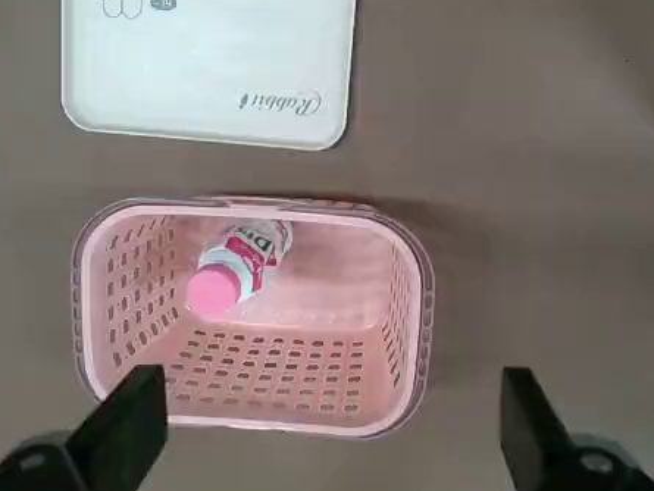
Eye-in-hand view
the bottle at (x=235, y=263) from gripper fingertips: 31.8 centimetres
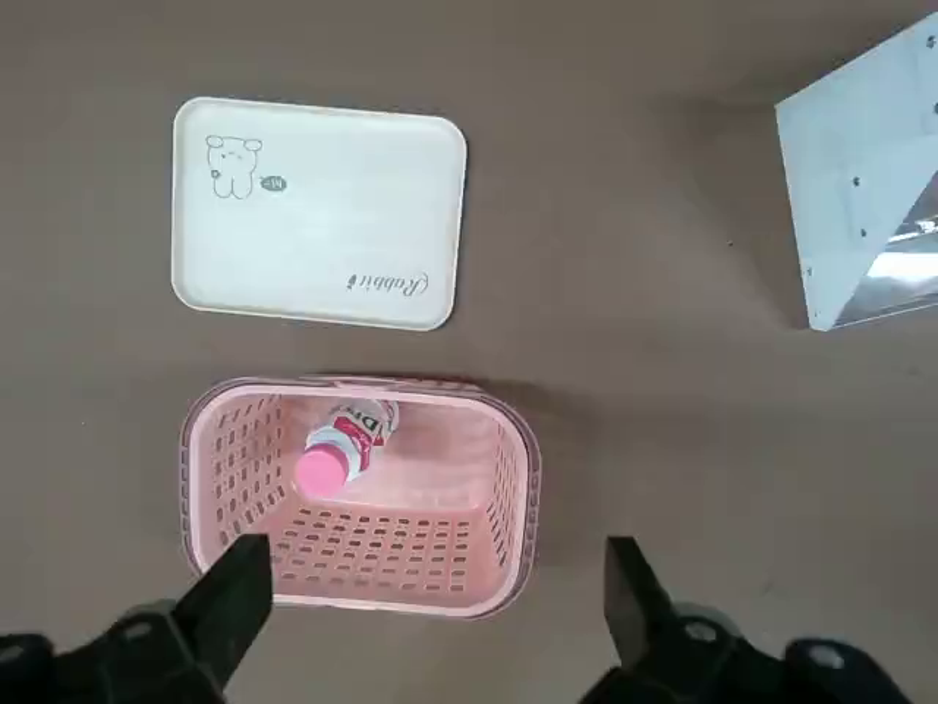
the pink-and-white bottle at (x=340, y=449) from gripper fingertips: 31.2 centimetres
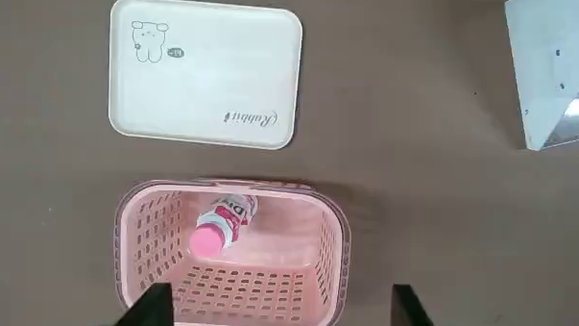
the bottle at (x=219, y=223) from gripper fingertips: 31.5 centimetres
